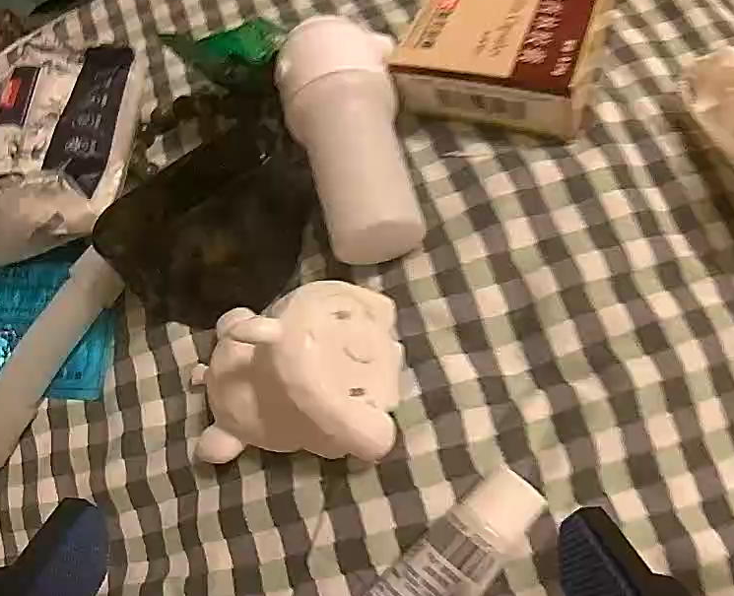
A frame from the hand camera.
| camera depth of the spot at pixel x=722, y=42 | 0.219 m. |
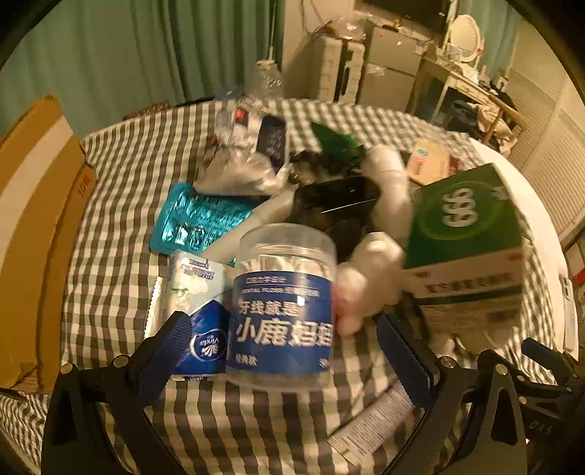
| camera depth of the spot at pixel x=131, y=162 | 0.214 m. |
